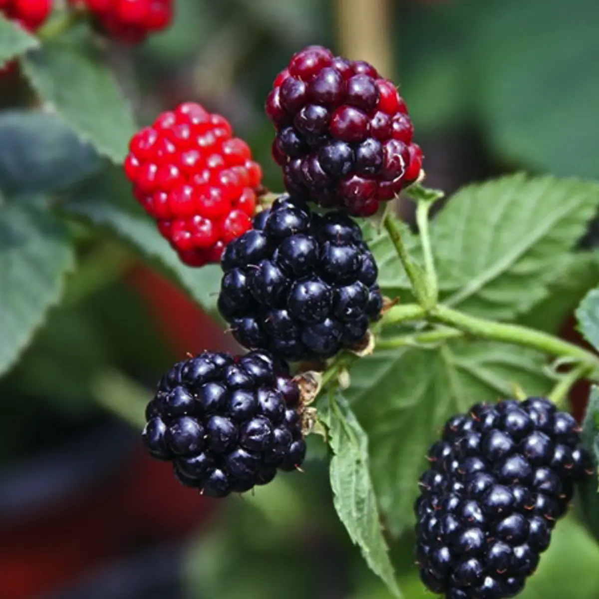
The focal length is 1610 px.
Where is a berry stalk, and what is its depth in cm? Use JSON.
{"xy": [428, 252], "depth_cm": 22.4}
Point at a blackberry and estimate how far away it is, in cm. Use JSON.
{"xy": [341, 132], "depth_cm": 20.2}
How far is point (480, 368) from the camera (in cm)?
25.0
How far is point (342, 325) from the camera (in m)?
0.21
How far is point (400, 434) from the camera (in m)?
0.25
